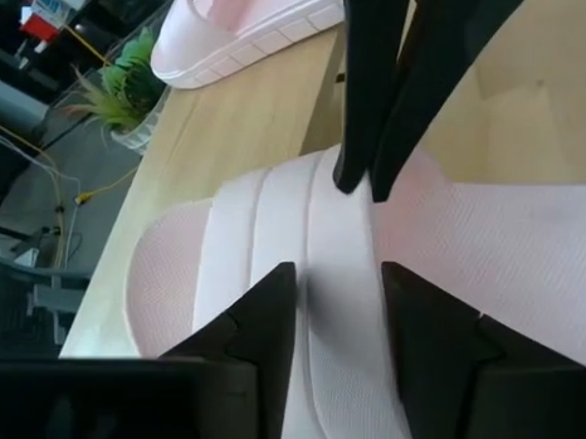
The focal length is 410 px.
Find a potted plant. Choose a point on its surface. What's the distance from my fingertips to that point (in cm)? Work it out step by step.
Where the fingertips would meet: at (333, 288), depth ~ 11.0 cm
Potted plant: at (123, 105), depth ~ 46.3 cm
Ahead = object depth - fingertip depth = 46.3 - 11.0 = 35.3 cm
Right of the fingertips ~ -20.7 cm
Down from the fingertips ~ -14.7 cm
Distance = sqrt(ahead**2 + right**2 + down**2) = sqrt(35.3**2 + (-20.7)**2 + (-14.7)**2) = 43.5 cm
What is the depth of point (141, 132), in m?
0.47
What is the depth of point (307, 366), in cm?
10.7
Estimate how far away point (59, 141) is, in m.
4.24
